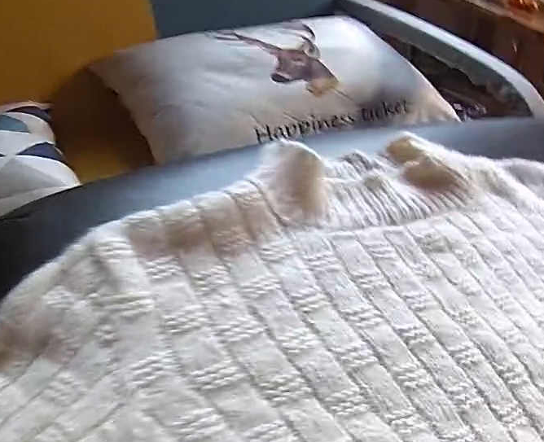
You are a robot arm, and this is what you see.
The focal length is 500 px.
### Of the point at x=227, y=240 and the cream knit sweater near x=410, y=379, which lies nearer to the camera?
The cream knit sweater near x=410, y=379.

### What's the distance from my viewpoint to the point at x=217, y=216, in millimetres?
248 mm.

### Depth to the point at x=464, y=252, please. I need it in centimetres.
27.6 cm.

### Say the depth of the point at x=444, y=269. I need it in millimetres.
259 mm.

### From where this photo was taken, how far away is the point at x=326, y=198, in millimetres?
279 mm.

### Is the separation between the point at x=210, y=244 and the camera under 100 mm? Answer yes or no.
No.

